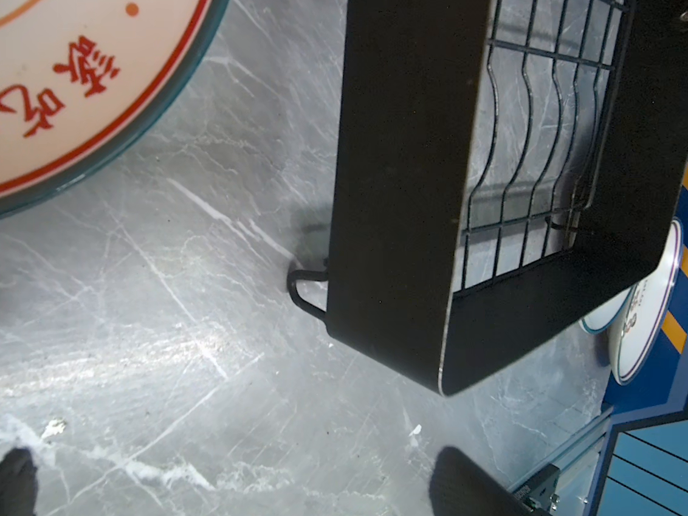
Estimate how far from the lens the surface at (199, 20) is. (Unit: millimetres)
110 millimetres.
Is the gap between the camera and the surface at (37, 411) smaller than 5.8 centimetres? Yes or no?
No.
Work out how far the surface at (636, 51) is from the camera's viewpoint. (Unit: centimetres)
33.2 centimetres.
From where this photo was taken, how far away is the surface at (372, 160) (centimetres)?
14.7 centimetres.
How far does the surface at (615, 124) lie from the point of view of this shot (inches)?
13.6 inches.
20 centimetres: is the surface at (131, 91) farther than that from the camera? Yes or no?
No.
